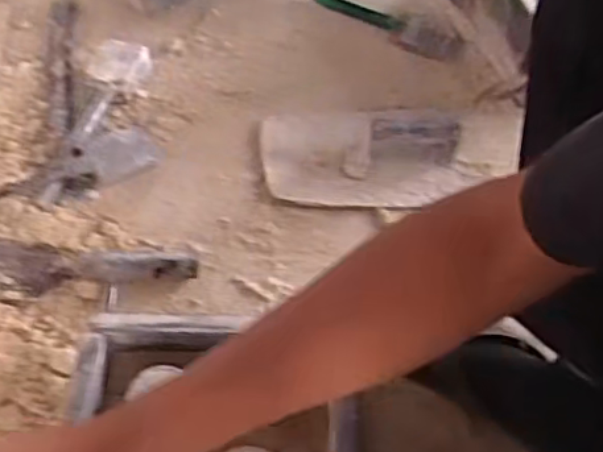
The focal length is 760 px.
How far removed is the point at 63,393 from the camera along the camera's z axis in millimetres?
761

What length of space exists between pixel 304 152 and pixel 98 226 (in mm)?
258

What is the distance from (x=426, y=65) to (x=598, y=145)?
2.163 feet

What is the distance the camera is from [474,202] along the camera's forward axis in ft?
1.40

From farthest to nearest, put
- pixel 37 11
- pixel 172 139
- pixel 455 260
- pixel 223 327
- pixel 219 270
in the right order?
pixel 37 11 → pixel 172 139 → pixel 219 270 → pixel 223 327 → pixel 455 260

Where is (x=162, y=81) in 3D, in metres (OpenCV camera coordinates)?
(-0.181, -0.190, 0.988)

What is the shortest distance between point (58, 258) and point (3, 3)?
0.42m

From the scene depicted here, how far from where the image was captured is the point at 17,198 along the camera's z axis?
0.84 meters

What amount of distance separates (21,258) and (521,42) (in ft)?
2.09

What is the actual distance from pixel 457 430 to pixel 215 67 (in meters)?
0.55

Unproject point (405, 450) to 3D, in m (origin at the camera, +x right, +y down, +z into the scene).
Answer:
(0.103, 0.222, 0.756)

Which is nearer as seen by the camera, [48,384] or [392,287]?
[392,287]

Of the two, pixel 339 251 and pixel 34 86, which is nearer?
pixel 339 251

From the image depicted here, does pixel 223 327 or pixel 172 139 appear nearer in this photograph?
pixel 223 327

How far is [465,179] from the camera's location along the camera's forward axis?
91.3 centimetres

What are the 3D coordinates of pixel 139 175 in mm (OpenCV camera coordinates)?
(-193, -60, 898)

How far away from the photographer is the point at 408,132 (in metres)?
0.86

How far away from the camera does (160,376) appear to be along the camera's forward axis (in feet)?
2.16

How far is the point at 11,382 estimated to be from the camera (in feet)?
2.46

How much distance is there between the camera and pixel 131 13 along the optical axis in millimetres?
1018

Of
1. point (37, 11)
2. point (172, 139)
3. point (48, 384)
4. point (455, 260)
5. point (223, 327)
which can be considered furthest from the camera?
point (37, 11)

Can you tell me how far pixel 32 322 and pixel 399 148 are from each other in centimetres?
46.5

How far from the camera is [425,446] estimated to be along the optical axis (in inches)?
29.89
